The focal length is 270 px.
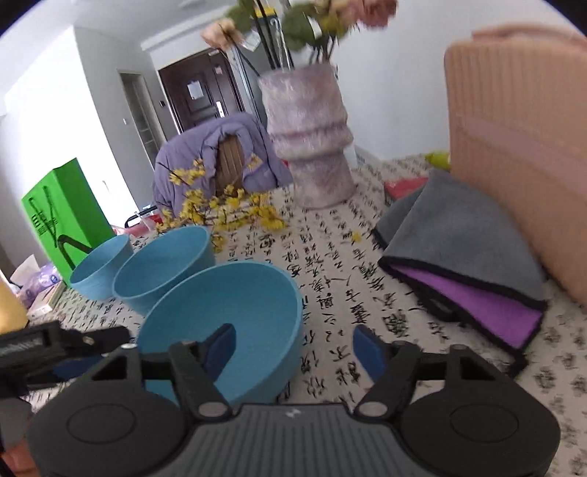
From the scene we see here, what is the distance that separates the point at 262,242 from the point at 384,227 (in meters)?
0.187

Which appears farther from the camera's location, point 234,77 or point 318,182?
point 234,77

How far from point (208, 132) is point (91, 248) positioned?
0.733m

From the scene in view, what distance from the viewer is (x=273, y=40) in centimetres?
28.7

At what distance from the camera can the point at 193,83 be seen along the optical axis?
3.604 metres

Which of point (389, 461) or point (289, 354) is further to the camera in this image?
point (289, 354)

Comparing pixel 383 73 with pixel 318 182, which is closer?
pixel 318 182

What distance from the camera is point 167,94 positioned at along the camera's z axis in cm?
361.5

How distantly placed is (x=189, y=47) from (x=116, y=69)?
158.5cm

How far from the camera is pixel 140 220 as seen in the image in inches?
55.00

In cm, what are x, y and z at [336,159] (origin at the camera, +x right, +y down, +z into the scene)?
(6.7, -17.2, 41.6)

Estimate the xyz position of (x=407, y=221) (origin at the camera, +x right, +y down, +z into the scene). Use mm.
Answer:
(122, -47, 275)

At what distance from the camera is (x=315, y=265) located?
0.333m

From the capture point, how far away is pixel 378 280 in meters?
0.283

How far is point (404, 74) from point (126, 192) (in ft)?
9.009

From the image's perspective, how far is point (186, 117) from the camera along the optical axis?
3925mm

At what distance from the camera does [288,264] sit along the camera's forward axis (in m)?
0.349
